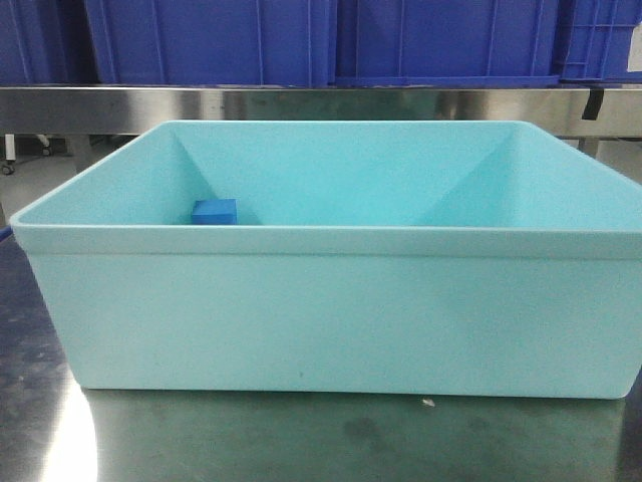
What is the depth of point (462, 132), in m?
0.434
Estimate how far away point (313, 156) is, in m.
0.446
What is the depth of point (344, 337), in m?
0.248
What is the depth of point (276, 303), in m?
0.241
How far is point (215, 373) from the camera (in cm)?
26.0
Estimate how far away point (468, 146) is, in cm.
43.7
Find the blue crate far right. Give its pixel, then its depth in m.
(596, 40), 0.763 m
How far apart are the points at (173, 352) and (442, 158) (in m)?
0.292
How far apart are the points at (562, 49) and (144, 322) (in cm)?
79.1
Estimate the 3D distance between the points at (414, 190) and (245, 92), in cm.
28.3
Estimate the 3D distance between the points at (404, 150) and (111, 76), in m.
0.466
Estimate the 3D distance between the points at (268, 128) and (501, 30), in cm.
50.1
